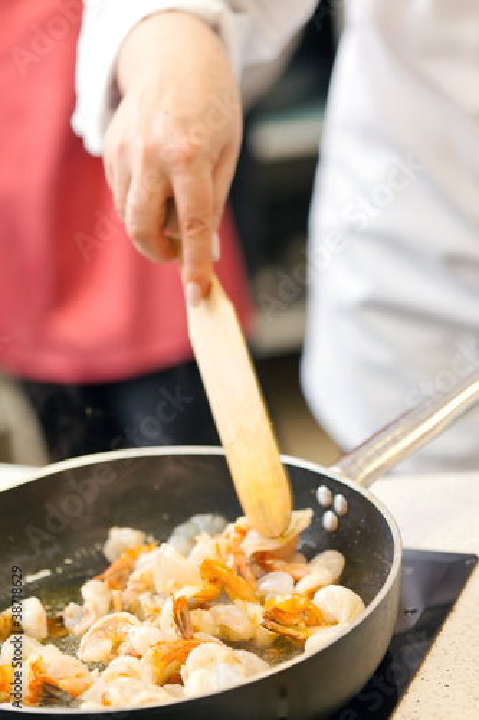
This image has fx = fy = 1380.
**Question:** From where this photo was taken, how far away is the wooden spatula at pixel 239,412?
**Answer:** ~34.7 inches.

